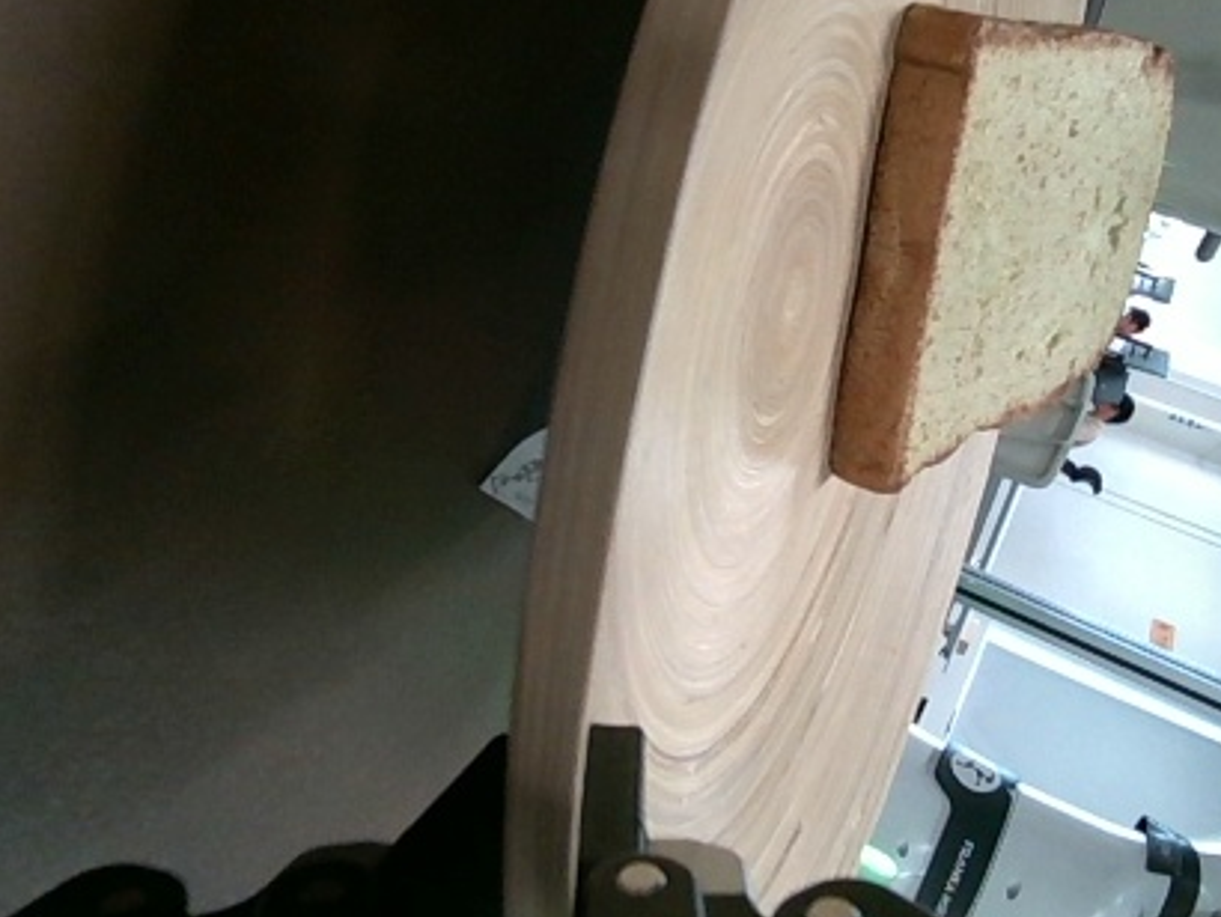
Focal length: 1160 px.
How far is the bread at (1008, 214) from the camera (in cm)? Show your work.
Real size ≈ 8.6 cm
Opposite edges: (969, 437), (1043, 23)
Size in pixels = √((1043 - 969)² + (437 - 23)²) = 421 px
Depth = focal length · real size / size in pixels = 1160 · 8.6 / 421 = 23.7 cm
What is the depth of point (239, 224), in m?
0.134
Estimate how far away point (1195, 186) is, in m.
0.619
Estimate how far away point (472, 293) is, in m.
0.187
